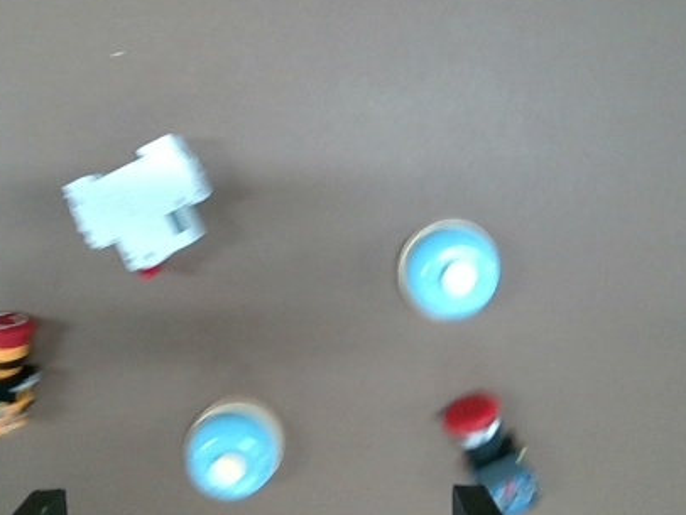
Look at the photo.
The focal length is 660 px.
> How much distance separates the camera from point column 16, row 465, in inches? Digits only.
17.8
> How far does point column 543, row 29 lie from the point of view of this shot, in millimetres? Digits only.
422
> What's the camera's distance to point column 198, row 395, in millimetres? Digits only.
449
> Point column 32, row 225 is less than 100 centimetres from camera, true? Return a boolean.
True
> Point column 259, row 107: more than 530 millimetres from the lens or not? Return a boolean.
False
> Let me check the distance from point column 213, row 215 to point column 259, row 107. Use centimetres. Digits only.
7.7
